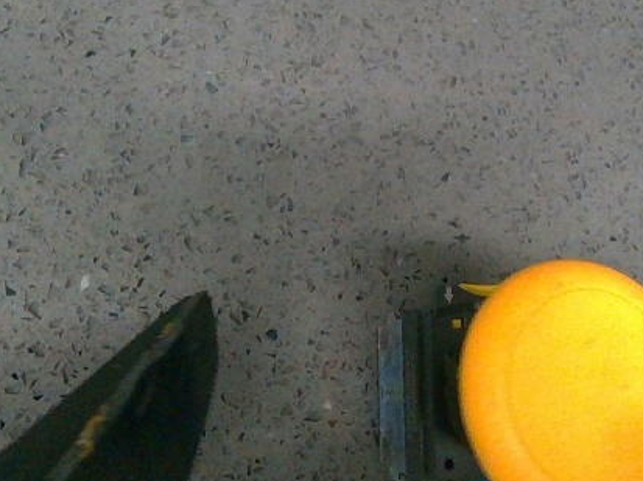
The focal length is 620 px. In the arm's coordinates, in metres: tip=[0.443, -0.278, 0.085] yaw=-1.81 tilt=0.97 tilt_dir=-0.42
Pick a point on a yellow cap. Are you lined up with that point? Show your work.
Yellow cap: pixel (583, 397)
Spot straight below the gripper: (377, 331)
Error right in the image ≈ 0.014 m
Error up in the image ≈ -0.018 m
Image right, in the arm's axes = (cos(yaw), sin(yaw)) = (cos(-1.81), sin(-1.81)) = (-0.237, -0.972)
Image up, in the arm's axes = (-sin(yaw), cos(yaw)) = (0.972, -0.237)
Move = error right · image right + error up · image up = 0.014 · (-0.237, -0.972) + (-0.018) · (0.972, -0.237) = (-0.021, -0.009) m
New position = tip + move = (0.443, -0.278) + (-0.021, -0.009) = (0.422, -0.287) m
Length of the move = √((-0.021)² + (-0.009)²) = 0.023 m
Lined up (within 0.02 m)? 0.023 ≥ 0.02, so no
